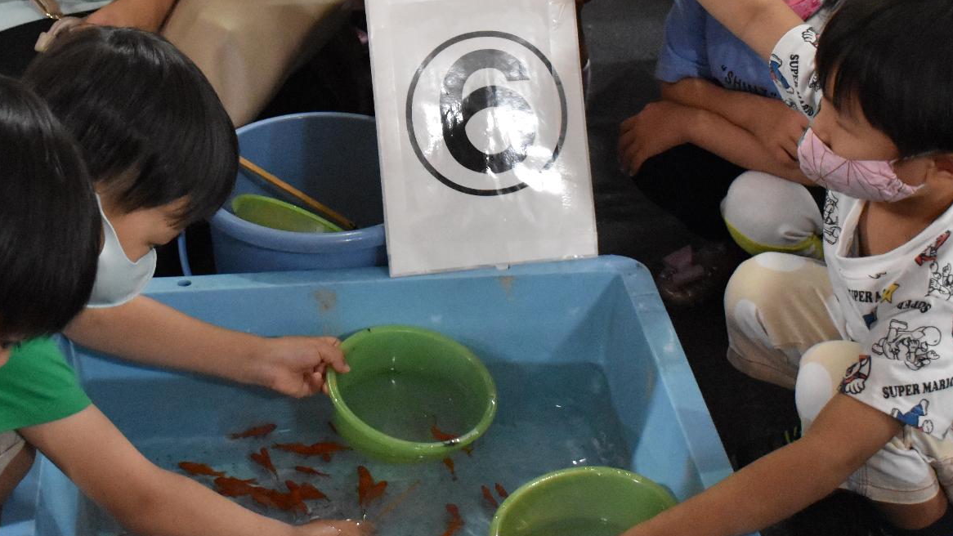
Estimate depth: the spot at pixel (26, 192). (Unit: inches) about 47.5 in
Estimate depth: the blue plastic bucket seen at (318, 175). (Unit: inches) about 76.4 in
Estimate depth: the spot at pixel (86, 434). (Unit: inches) about 59.3 in
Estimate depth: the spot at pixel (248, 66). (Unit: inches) about 72.5 in
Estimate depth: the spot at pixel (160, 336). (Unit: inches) about 65.5 in
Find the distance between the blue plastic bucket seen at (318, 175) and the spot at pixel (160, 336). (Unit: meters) about 0.337 m
